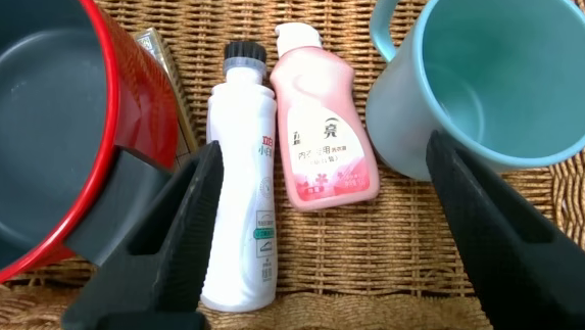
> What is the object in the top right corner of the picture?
A light teal cup
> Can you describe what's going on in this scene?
Several household items sit on a woven wicker surface, seen from above. There is a red container with a dark interior, a white bottle, a pink bottle and a light teal cup. Dark gripper fingers reach in from the lower part of the view.
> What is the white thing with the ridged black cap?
It is a white plastic bottle with a label printed on it.
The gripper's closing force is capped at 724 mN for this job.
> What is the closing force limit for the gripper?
724 mN
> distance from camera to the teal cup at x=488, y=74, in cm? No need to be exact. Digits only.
17
